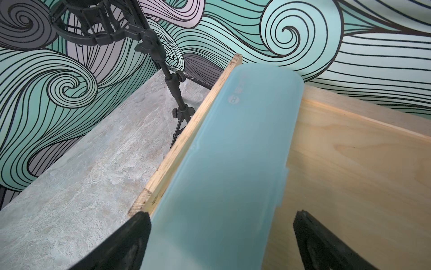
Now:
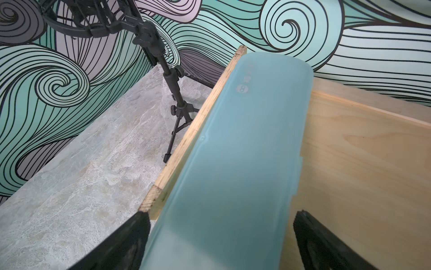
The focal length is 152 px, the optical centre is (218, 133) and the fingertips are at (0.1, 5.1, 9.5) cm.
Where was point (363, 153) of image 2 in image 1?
[352, 163]
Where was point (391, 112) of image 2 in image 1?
[384, 122]
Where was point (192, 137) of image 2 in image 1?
[183, 144]
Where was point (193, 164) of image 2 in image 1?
[185, 169]
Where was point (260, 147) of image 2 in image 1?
[250, 155]
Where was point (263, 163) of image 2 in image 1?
[252, 171]
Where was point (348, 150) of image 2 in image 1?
[337, 159]
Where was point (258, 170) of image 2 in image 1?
[247, 177]
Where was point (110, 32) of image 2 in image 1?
[114, 40]
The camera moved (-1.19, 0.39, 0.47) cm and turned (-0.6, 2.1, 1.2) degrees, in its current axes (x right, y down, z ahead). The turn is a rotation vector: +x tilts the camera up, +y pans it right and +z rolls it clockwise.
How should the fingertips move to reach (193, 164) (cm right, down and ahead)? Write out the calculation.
Same point in image 1: (185, 169)
Lens distortion: small
With the camera's turn undone = (185, 169) rotated by (0.6, -2.1, -1.2) degrees = (180, 168)
Parallax in x = 180 - 193 = -13 px
Pixels from centre = 180 - 218 = -38 px
Depth = (focal length * move right - pixels from centre * move ahead) / parallax = (152 * (-1.19) - (-38) * 0.47) / (-13) = (-180.88 - (-17.86)) / (-13) = -163.02 / (-13) = 12.5 cm
Right of the camera: about -2.1 cm
Down from the camera: about 2.4 cm
Offset = (right, down, depth) - fingertips = (-2.1, 2.4, 12.5) - (0.1, 5.1, 9.5) = (-2.2, -2.7, 3.0) cm
Would the fingertips close on that exact spot? no
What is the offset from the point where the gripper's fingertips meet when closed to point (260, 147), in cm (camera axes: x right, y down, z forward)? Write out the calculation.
Same point in image 1: (250, 155)
Lens distortion: small
With the camera's turn undone = (250, 155) rotated by (0.6, -2.1, -1.2) degrees = (245, 153)
Parallax in x = 245 - 260 = -15 px
Pixels from centre = 245 - 218 = 27 px
Depth = (focal length * move right - pixels from centre * move ahead) / parallax = (152 * (-1.19) - 27 * 0.47) / (-15) = (-180.88 - 12.69) / (-15) = -193.57 / (-15) = 12.9 cm
Right of the camera = (x - centre x) * depth / focal length = (260 - 218) * 12.9 / 152 = 3.6 cm
Down from the camera = (y - centre y) * depth / focal length = (147 - 133) * 12.9 / 152 = 1.2 cm
Offset = (right, down, depth) - fingertips = (3.6, 1.2, 12.9) - (0.1, 5.1, 9.5) = (3.5, -3.9, 3.4) cm
Would the fingertips close on that exact spot? no
